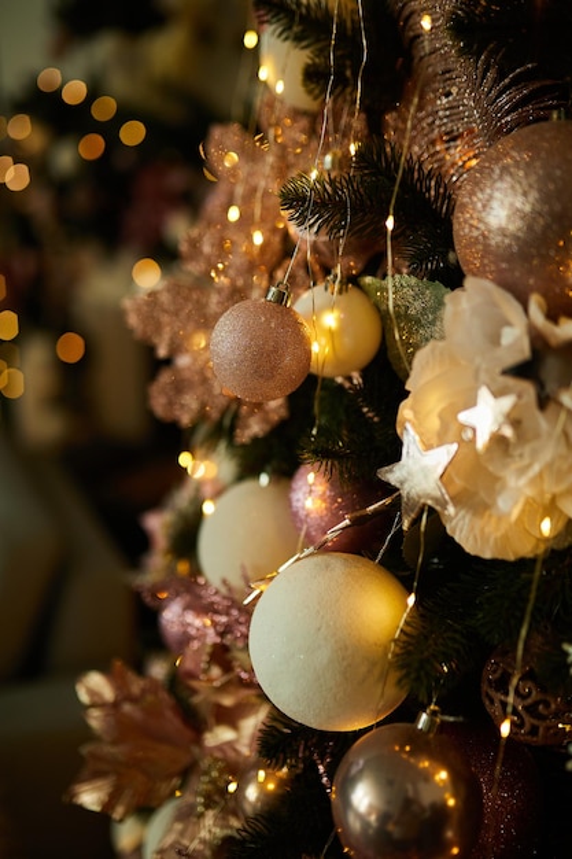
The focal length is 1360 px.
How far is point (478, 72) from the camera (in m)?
0.71
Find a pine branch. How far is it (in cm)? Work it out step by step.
Location: (372, 207)
Endpoints: (291, 177), (451, 233)
Size in the image = √((451 − 291)² + (233 − 177)²) = 170 px
Real size ≈ 9.1 cm
Distance = focal length × real size / size in the image = 1360 × 9.1 / 170 = 72.8 cm
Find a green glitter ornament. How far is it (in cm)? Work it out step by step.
Location: (406, 314)
Endpoints: (402, 275), (406, 378)
Size in the image = √((406 − 402)² + (378 − 275)²) = 103 px
Real size ≈ 5.5 cm
Distance = focal length × real size / size in the image = 1360 × 5.5 / 103 = 72.6 cm
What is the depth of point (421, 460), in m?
0.66
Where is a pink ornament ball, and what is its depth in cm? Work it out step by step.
Location: (261, 350)
Endpoints: (242, 302), (279, 398)
Size in the image = √((279 − 242)² + (398 − 302)²) = 103 px
Real size ≈ 5.3 cm
Distance = focal length × real size / size in the image = 1360 × 5.3 / 103 = 70.0 cm
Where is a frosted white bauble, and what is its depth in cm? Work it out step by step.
Location: (329, 641)
Endpoints: (327, 729), (332, 552)
Size in the image = √((332 − 327)² + (729 − 552)²) = 177 px
Real size ≈ 8.8 cm
Distance = focal length × real size / size in the image = 1360 × 8.8 / 177 = 67.6 cm
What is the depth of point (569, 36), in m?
0.73
